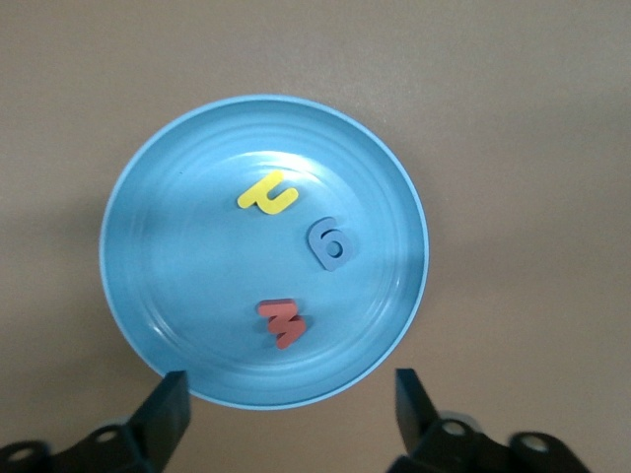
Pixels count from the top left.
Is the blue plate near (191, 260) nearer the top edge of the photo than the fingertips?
yes
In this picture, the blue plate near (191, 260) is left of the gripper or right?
left
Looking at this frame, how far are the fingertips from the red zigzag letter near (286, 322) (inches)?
about 3.6 in
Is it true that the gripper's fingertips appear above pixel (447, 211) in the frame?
no
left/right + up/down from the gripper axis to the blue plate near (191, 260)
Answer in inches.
2.7 in to the left and 1.4 in up
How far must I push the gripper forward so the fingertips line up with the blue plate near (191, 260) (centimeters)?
about 8.6 cm
